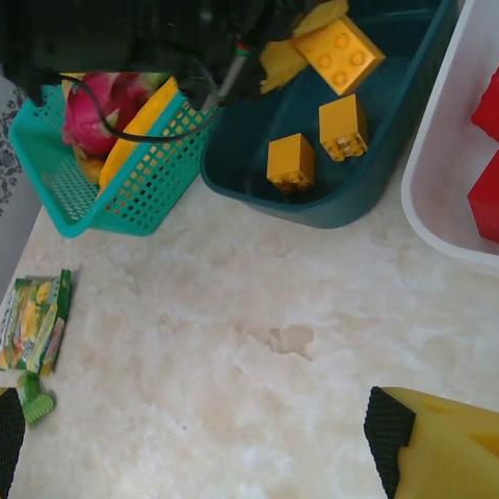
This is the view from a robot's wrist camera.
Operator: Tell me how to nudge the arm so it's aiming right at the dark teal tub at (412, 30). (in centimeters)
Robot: 19.8 cm right and 9.5 cm up
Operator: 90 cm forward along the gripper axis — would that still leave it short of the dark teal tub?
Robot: No
